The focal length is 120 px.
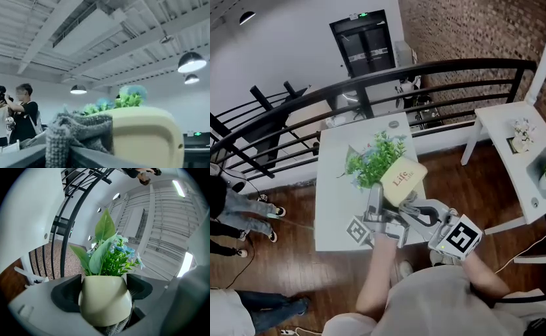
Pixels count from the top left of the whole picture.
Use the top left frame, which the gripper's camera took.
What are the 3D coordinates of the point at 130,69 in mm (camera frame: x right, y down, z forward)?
(1066, -593, 5185)

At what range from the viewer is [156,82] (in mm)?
6219

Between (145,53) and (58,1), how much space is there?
9.915 feet

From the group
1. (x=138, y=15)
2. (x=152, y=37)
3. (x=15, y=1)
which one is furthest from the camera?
(x=152, y=37)

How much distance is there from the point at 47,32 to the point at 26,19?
541 millimetres

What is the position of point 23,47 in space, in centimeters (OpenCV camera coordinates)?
(-211.3, -104.6, 253.5)

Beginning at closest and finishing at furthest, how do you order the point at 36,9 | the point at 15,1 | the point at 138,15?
the point at 15,1
the point at 36,9
the point at 138,15

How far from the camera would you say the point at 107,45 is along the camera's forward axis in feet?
10.530

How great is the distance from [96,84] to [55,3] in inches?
181.39

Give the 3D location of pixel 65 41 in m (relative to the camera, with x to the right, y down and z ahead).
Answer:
(-0.748, -0.875, 2.224)

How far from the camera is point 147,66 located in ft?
15.822

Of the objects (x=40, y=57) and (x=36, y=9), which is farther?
(x=40, y=57)

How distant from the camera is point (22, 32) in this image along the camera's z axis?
2017mm

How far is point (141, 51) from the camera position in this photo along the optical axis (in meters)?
3.770

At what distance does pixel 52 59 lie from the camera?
3503 mm

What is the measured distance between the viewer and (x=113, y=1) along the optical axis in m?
1.857

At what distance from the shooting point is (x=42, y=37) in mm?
2029

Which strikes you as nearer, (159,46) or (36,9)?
(36,9)

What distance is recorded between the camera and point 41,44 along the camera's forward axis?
2.166m

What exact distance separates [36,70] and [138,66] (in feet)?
13.315

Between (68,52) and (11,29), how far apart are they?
1.443 m

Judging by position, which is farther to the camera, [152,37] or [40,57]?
[40,57]

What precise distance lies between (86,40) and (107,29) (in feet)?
1.627
